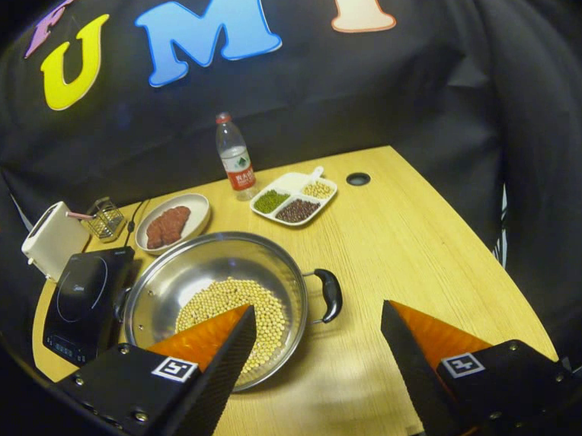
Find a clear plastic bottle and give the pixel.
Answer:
(236,157)

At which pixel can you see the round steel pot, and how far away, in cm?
(215, 294), 36.2 cm

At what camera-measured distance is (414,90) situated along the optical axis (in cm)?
50.5

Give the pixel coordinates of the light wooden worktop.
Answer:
(434, 256)

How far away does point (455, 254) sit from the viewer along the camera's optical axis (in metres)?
0.308

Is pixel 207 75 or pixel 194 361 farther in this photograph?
pixel 207 75

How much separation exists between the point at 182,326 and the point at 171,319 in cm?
2.6

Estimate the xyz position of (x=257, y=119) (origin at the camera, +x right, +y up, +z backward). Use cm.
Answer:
(-9.1, 28.1, -57.0)

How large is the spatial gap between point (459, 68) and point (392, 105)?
0.240m

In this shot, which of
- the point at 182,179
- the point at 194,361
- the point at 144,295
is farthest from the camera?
the point at 182,179

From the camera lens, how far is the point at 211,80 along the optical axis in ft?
1.604

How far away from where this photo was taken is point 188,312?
0.339 meters

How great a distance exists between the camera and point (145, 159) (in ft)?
1.998

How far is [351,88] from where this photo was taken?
1.702 ft

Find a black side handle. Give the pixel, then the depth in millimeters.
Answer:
(330, 296), 261 millimeters

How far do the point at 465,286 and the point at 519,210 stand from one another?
0.464 meters

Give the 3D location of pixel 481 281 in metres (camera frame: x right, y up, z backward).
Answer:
(0.267, -0.107, -0.257)

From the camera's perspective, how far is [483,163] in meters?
0.515

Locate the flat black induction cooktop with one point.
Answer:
(85, 298)

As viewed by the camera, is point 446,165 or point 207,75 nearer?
point 207,75

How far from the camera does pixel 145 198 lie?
69.5cm

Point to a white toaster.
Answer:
[50,240]

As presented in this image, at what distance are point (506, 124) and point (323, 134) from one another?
51.3cm
